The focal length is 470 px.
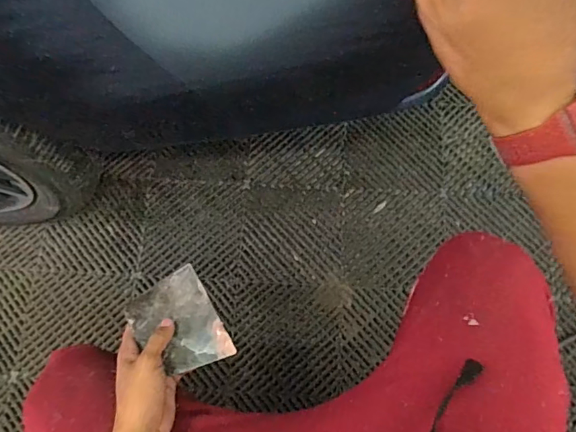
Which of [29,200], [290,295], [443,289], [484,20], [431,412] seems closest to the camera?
[484,20]

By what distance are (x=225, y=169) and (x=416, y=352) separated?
58.0cm

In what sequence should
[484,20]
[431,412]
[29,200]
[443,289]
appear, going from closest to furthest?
[484,20] < [431,412] < [443,289] < [29,200]

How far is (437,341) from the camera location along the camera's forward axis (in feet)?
1.782

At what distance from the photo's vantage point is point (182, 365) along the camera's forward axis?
53.8 centimetres

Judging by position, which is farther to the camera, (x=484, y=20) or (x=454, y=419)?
(x=454, y=419)

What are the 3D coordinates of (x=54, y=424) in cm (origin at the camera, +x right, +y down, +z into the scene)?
(-26.4, 23.6, 52.8)

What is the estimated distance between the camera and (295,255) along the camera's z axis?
0.926 meters

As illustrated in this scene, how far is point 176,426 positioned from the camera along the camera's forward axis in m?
0.539

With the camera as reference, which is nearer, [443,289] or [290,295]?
[443,289]

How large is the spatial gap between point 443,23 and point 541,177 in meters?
0.115

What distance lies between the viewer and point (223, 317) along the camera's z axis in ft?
2.916

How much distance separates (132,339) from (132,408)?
96 millimetres

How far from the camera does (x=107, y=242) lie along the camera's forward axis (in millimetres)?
941

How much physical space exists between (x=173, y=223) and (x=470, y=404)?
25.69 inches

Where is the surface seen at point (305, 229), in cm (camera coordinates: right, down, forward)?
(3.5, 2.6, 94.1)

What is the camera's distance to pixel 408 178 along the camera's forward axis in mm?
966

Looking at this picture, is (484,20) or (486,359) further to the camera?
(486,359)

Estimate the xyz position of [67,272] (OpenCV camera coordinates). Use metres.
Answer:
(-0.437, 0.113, 0.924)

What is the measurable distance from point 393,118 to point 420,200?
184 millimetres

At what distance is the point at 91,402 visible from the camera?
0.540 meters

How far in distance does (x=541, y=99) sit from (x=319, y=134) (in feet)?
2.450

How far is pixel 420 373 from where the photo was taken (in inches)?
20.70
